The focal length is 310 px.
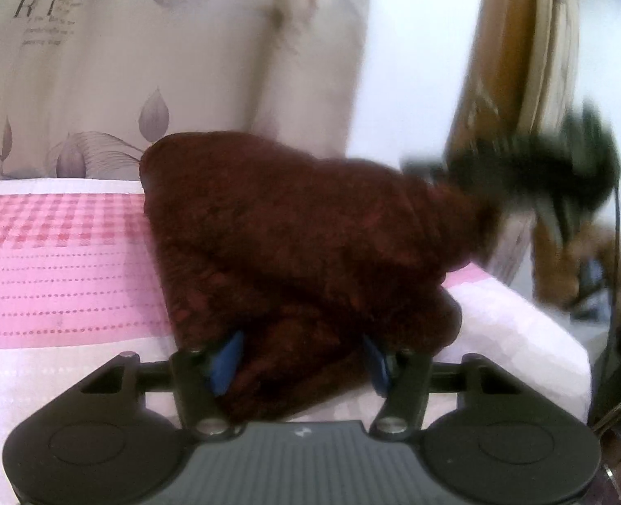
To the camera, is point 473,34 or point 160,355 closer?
point 160,355

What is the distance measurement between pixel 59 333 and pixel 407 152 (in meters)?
0.824

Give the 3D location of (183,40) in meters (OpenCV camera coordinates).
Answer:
(-0.201, -0.344, 0.366)

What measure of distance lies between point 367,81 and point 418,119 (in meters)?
0.216

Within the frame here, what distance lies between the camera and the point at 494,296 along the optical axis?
41.6 centimetres

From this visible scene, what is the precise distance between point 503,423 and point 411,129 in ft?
2.647

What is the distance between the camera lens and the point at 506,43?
2.431 ft

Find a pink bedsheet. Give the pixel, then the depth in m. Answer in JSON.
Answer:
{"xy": [61, 277], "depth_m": 0.177}

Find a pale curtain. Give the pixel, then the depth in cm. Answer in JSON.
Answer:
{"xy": [163, 73], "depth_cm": 37.9}

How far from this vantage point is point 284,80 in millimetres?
458

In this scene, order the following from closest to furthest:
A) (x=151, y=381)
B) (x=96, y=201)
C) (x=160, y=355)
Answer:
(x=151, y=381) < (x=160, y=355) < (x=96, y=201)

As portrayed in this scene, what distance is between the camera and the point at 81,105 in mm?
323

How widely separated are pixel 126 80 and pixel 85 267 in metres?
0.335

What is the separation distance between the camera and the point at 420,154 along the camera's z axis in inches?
31.31

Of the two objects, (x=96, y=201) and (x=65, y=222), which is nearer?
(x=65, y=222)

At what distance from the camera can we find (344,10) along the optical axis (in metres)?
0.463

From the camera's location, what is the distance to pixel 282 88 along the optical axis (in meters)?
0.466

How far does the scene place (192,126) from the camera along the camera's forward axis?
0.455 m

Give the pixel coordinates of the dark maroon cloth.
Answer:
[298,244]

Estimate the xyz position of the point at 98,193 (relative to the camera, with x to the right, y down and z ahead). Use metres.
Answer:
(-0.297, -0.085, 0.342)
